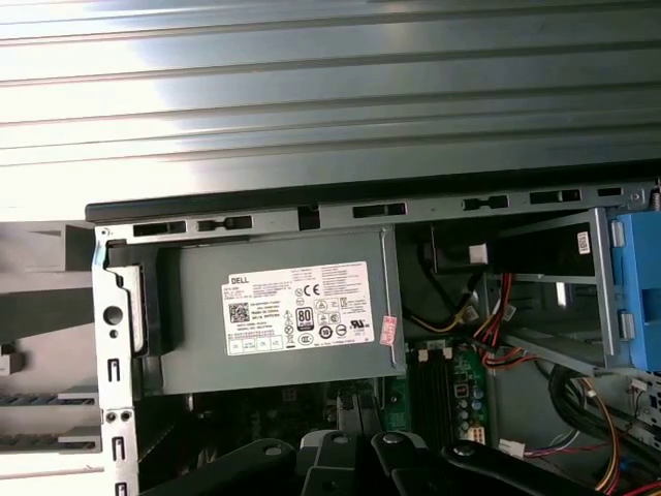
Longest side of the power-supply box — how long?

about 11.6 cm

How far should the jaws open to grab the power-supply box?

about 7.7 cm

